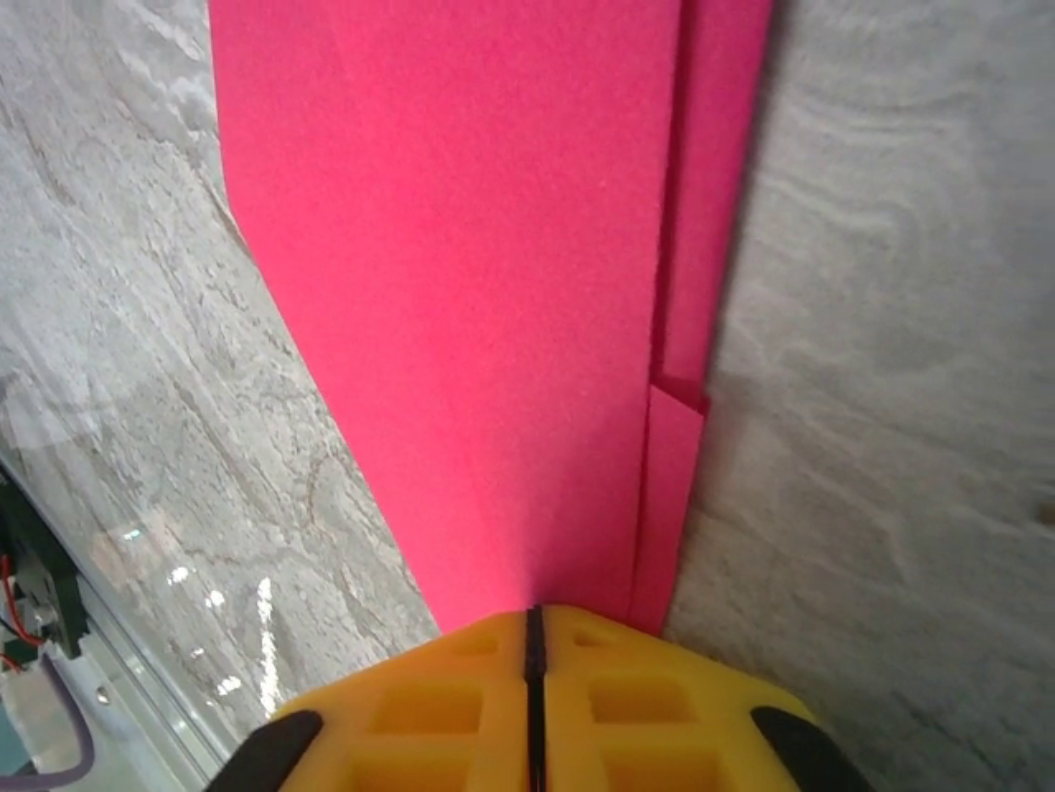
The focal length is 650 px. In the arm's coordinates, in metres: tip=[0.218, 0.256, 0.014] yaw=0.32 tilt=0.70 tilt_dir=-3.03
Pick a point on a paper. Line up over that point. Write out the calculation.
Paper: pixel (445, 169)
Spot straight below the gripper: (551, 629)
Error right in the picture ≈ -0.011 m
Error up in the picture ≈ 0.065 m
Picture right, in the arm's axes = (cos(yaw), sin(yaw)) = (cos(0.32), sin(0.32)) = (0.949, 0.315)
Picture up, in the arm's axes = (-sin(yaw), cos(yaw)) = (-0.315, 0.949)
Move = error right × picture right + error up × picture up = -0.011 × (0.949, 0.315) + 0.065 × (-0.315, 0.949) = (-0.031, 0.058) m
New position = tip + move = (0.218, 0.256) + (-0.031, 0.058) = (0.187, 0.314) m
Length of the move = √((-0.031)² + 0.058²) = 0.066 m
Lined up to begin with (within 0.02 m)? 0.066 ≥ 0.02, so no
